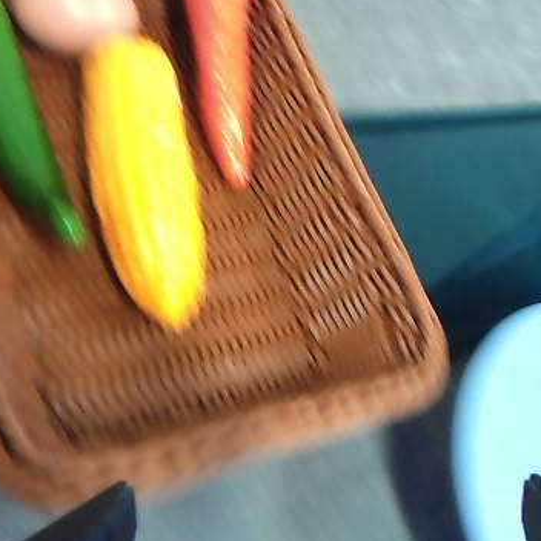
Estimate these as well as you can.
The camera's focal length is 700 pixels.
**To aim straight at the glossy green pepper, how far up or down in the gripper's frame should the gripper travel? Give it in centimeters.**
5.8 up

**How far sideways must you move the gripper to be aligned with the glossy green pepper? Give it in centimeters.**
14.6 left

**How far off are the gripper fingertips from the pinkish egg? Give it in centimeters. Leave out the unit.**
31.0

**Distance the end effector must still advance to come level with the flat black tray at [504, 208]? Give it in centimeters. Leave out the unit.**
36.8

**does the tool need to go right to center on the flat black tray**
yes

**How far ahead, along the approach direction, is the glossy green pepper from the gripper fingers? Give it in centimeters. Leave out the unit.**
22.3

